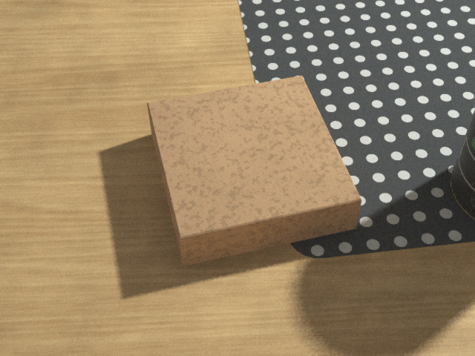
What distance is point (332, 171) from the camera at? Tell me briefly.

Close to 40.6 cm.

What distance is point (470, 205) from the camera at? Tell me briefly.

Close to 41.1 cm.

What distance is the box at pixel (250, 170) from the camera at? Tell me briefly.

Close to 40.7 cm.

